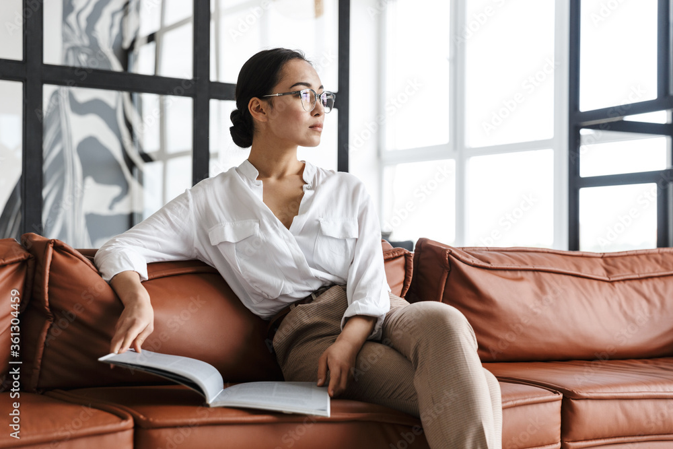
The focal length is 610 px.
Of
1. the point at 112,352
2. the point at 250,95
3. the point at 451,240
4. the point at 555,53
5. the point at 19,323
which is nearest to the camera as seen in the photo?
the point at 112,352

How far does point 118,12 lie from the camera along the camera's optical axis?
4016mm

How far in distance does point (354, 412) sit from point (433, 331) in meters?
0.25

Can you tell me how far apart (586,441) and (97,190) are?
3286 mm

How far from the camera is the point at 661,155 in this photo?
3992 millimetres

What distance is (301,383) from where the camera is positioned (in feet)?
4.72

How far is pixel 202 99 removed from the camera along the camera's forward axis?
4.15 metres

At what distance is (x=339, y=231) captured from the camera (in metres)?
1.66

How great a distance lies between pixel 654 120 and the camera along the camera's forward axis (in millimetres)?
3879

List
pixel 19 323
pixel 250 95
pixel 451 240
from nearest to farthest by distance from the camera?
1. pixel 19 323
2. pixel 250 95
3. pixel 451 240

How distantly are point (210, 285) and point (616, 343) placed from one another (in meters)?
1.42

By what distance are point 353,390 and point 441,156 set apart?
544 centimetres

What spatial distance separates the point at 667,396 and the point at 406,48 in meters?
6.12

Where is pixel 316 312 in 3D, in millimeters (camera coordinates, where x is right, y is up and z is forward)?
(-51, -228, 1571)

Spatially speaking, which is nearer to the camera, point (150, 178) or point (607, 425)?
point (607, 425)

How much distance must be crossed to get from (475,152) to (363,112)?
5.56 feet

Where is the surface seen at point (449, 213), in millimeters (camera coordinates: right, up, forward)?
(1240, 118, 6672)

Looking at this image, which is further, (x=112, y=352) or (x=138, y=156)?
(x=138, y=156)

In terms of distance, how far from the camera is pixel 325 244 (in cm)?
165

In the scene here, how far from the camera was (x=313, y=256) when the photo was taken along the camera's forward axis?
5.37 ft

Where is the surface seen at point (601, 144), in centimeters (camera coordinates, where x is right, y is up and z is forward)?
(192, 58, 439)

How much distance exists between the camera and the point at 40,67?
3660mm

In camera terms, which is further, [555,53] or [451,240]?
[451,240]
